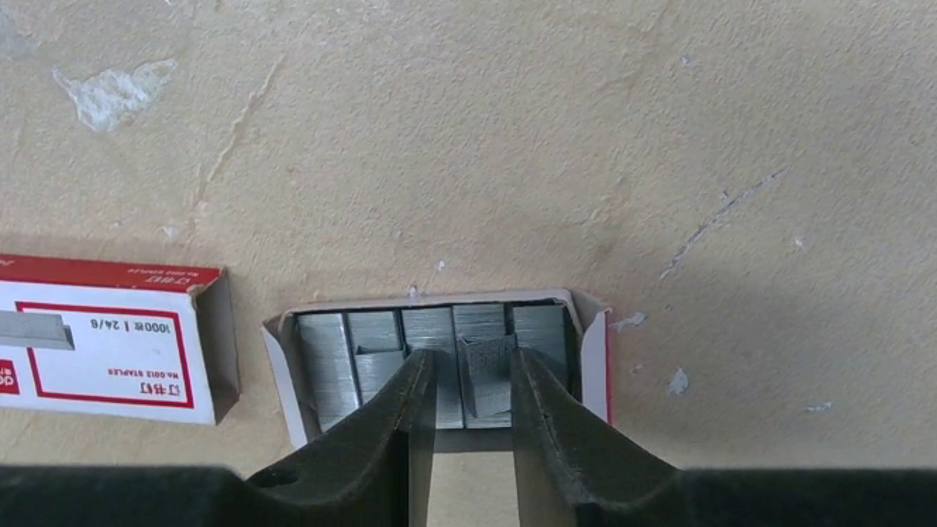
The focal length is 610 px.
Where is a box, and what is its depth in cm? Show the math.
Location: (83, 337)
Endpoints: (82, 412), (92, 260)
Size in pixels = √((92 − 82)² + (412 − 260)²) = 152 px
True size ≈ 4.0 cm
Depth = focal length × true size ÷ size in pixels = 610 × 4.0 ÷ 152 = 16.1 cm
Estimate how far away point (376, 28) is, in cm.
13.4
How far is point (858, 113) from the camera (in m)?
0.13
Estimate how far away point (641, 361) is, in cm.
15.7
